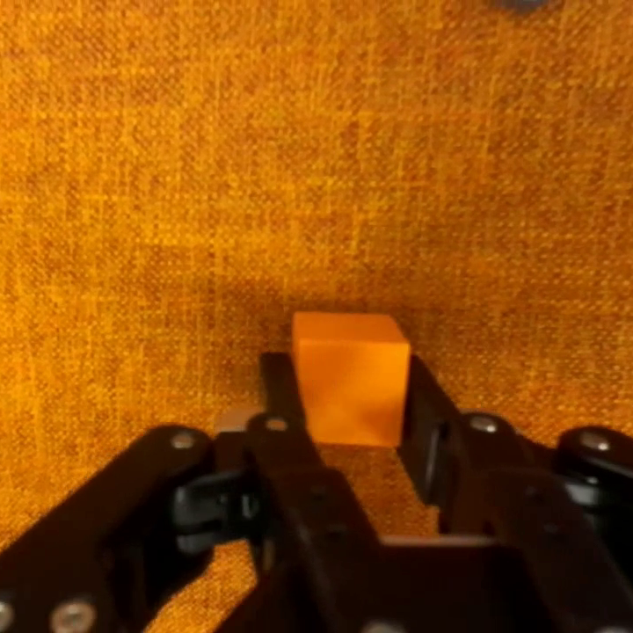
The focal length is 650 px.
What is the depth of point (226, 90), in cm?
15.6
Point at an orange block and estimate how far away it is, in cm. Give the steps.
Location: (352, 387)
Opposite edges: (348, 444), (352, 314)
Size in pixels = √((352 - 348)² + (444 - 314)²) = 130 px
True size ≈ 3.1 cm
Distance from the camera = focal length × true size / size in pixels = 650 × 3.1 / 130 = 15.5 cm
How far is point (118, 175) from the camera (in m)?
0.166
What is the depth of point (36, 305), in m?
0.178
